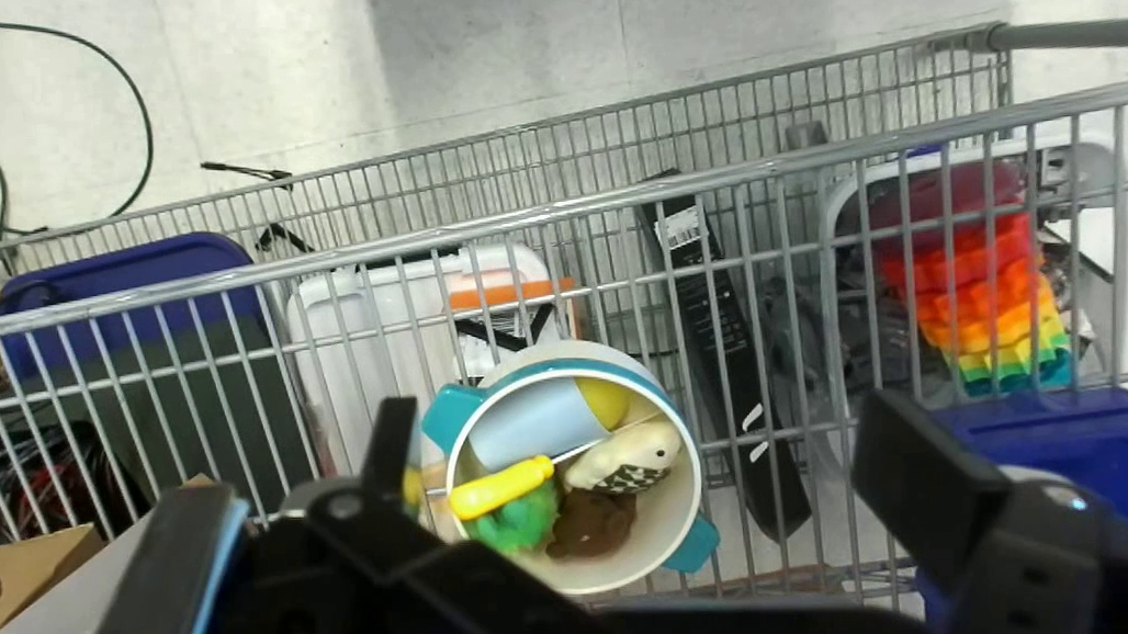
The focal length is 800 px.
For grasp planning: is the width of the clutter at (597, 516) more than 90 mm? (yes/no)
No.
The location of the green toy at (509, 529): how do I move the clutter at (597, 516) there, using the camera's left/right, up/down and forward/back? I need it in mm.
47 mm to the left, 5 mm down, 7 mm back.
